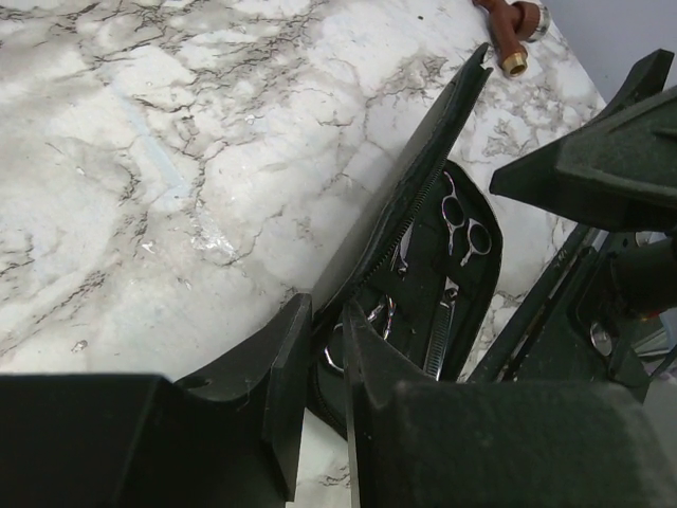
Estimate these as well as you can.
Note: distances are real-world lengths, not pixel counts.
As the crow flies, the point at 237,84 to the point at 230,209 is 0.085 meters.
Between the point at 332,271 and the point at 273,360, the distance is 0.158 meters.
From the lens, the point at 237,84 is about 0.252 meters away.
